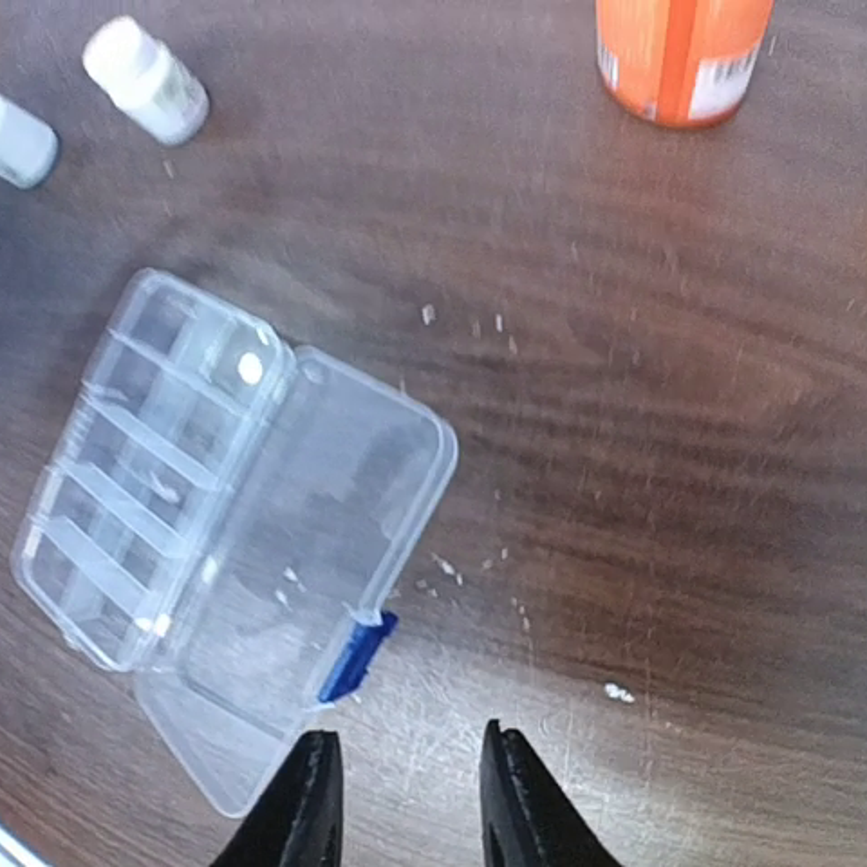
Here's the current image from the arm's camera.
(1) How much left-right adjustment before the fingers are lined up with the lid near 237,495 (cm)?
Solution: Just about 5.5 cm left.
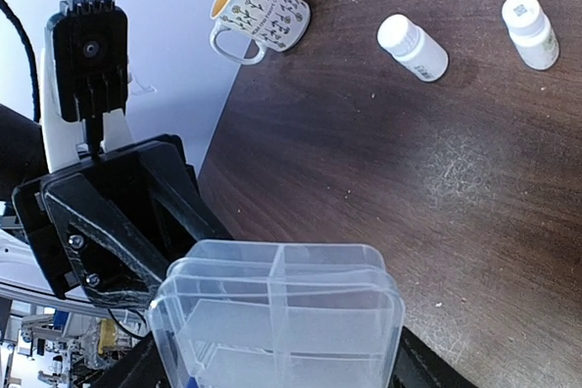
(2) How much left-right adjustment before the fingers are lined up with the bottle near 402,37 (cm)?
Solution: Just about 8.9 cm right.
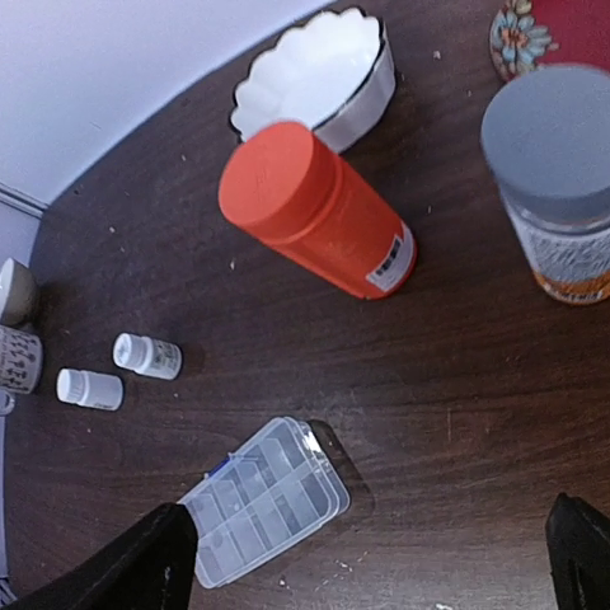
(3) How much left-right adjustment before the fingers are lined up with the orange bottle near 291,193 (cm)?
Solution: Just about 2.9 cm left.
